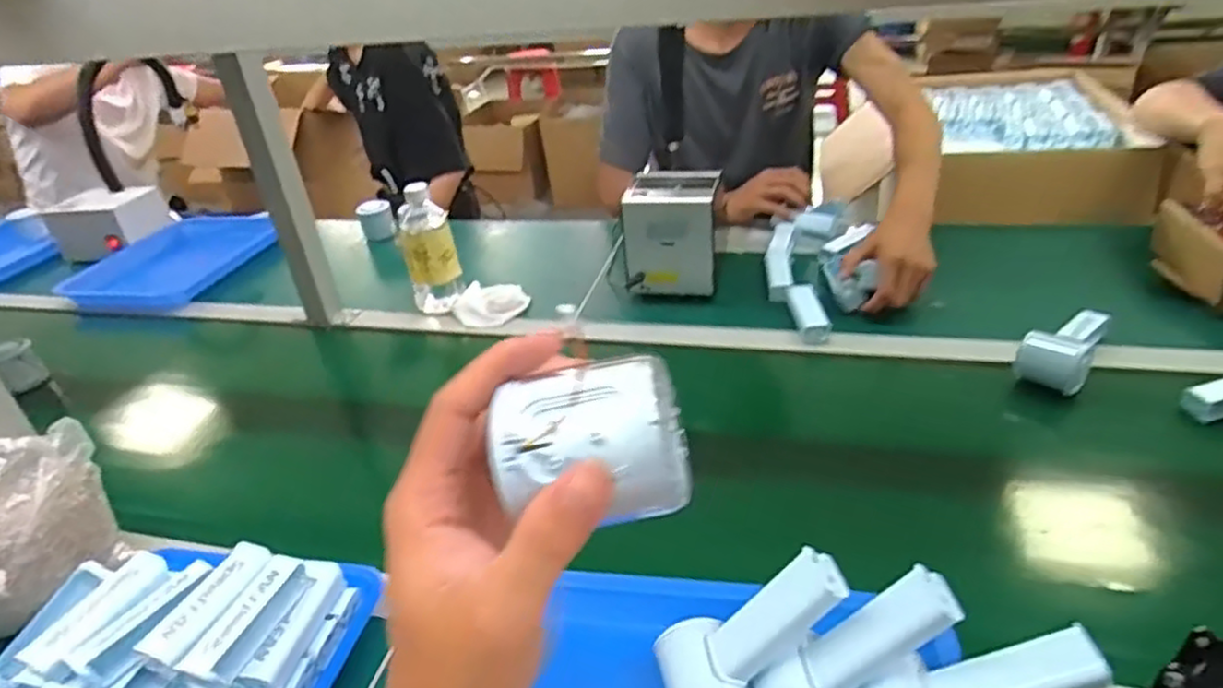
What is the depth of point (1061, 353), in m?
0.783
